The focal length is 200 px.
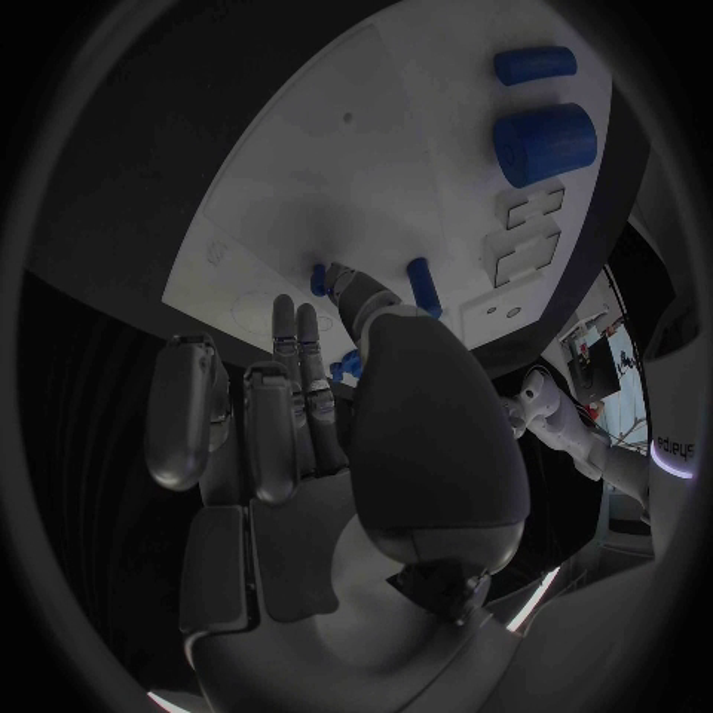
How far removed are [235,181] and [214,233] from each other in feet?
0.160

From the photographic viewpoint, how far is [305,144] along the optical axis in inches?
2.76

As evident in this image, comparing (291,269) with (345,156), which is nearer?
(345,156)

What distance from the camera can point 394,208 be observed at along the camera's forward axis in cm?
10.4

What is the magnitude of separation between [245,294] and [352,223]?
10.9 cm

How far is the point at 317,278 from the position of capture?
0.126 metres

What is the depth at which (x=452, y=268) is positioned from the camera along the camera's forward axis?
0.168 metres

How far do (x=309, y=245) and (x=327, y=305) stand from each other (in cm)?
6.6

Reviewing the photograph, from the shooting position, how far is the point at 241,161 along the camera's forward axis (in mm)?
69

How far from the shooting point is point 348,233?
0.376ft

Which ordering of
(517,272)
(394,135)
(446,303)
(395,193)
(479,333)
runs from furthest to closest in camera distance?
(479,333) → (446,303) → (517,272) → (395,193) → (394,135)

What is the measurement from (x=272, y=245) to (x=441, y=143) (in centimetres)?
11.3

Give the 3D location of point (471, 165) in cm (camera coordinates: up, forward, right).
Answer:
(9.6, 9.1, 7.6)

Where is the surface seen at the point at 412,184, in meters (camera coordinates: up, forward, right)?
(0.075, 0.092, 0.033)

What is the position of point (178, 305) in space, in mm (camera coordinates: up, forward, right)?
(39, 149, -169)

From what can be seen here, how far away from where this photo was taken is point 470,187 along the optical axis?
0.104m

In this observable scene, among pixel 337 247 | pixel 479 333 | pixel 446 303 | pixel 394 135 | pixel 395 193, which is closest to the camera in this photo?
pixel 394 135

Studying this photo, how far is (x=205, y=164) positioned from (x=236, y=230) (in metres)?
0.041

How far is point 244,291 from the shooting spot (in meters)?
0.156

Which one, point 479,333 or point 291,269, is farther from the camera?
point 479,333

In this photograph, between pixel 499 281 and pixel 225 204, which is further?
pixel 499 281

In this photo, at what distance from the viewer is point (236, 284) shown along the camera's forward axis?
14.8cm

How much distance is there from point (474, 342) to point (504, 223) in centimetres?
23.0
